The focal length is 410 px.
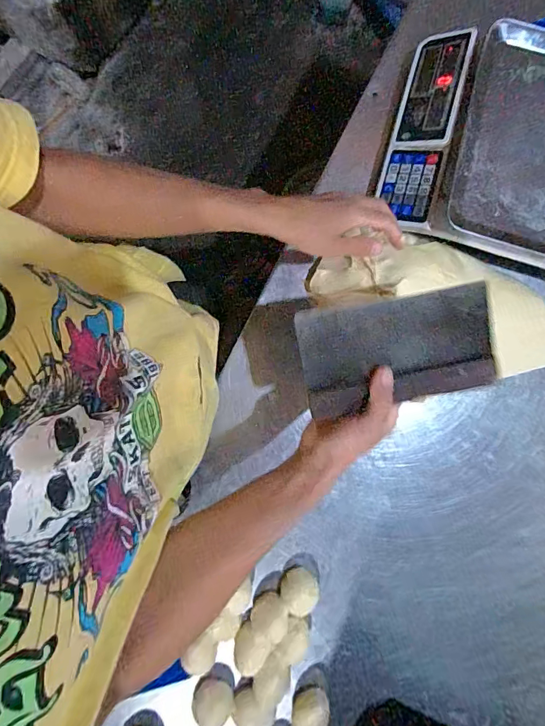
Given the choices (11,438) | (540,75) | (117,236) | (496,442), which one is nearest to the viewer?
(11,438)

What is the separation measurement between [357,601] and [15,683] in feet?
1.741

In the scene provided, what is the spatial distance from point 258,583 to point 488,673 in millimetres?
325

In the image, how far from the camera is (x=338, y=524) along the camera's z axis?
65.1cm

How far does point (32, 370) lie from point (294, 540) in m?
0.523

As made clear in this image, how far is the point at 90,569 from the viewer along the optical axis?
256mm

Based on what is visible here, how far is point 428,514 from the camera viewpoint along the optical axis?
0.645 meters

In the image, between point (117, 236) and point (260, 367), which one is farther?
point (260, 367)

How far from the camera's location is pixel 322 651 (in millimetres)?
651

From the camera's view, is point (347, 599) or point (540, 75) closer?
point (540, 75)

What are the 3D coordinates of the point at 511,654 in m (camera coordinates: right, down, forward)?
(0.328, 0.363, 0.655)

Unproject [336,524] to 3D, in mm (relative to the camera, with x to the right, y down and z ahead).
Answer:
(96, 203, 652)

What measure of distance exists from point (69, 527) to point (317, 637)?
508mm

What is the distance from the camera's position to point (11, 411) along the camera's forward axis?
20.3 cm

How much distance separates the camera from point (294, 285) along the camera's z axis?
1.979 feet

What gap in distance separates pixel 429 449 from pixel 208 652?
397mm

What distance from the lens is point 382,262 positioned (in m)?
0.544

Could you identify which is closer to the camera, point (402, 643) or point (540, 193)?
point (540, 193)

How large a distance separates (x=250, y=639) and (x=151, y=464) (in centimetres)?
40.4

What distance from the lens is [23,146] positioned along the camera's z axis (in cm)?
25.2

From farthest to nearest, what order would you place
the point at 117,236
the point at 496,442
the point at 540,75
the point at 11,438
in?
the point at 496,442 > the point at 540,75 > the point at 117,236 > the point at 11,438

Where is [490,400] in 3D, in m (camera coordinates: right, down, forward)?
(0.329, 0.037, 0.627)

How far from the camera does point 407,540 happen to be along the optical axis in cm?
65.0
